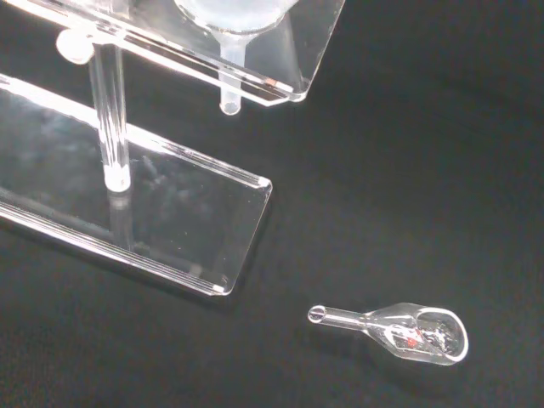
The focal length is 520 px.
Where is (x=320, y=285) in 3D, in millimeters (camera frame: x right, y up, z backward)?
(32, -56, -359)

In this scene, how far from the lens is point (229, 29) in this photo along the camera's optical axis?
0.193 metres

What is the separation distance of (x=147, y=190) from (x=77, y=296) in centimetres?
8.5

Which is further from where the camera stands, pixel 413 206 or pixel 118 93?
pixel 413 206

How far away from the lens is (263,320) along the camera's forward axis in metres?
0.339

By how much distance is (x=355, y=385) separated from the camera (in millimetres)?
332

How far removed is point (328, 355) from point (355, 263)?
7.1 cm

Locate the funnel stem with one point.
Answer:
(227, 91)

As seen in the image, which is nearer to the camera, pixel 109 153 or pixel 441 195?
pixel 109 153

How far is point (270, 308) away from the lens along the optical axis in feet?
1.129

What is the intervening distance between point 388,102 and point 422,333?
0.208 metres

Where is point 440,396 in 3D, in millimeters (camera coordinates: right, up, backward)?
(108, -125, -340)

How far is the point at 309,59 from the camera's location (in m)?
0.198

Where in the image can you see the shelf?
[285,72]

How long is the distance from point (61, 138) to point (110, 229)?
8.0cm

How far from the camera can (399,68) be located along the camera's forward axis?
0.482 m

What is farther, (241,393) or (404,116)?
(404,116)

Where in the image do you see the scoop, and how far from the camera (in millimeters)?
(408, 332), 343 millimeters

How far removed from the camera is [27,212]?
1.113 feet

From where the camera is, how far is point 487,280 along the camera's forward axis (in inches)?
15.36
